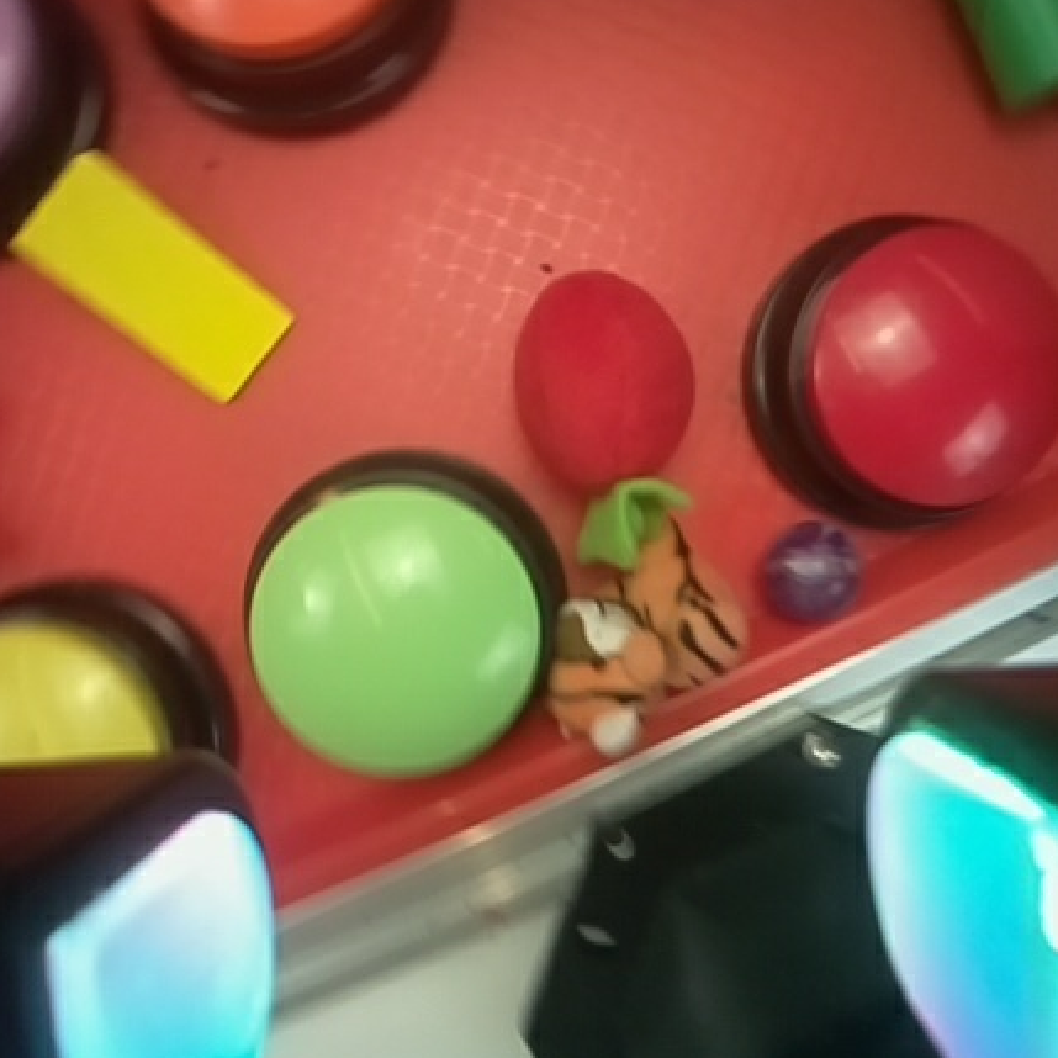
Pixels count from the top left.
- How much jaw opening does the large glossy red dome button at 940,376 require, in centimetres? Round it.
- 7 cm.
- What's the camera depth reading for the large glossy red dome button at 940,376, in centimetres? Round it.
- 20 cm.
